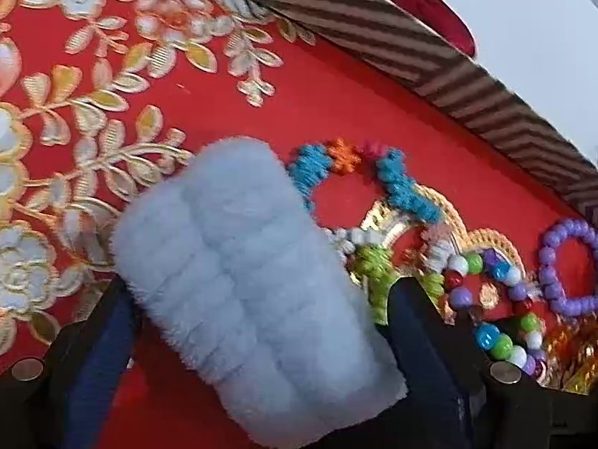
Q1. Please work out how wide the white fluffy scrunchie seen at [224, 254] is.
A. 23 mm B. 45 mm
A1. B

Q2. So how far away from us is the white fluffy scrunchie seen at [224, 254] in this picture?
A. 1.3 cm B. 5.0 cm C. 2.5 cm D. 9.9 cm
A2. D

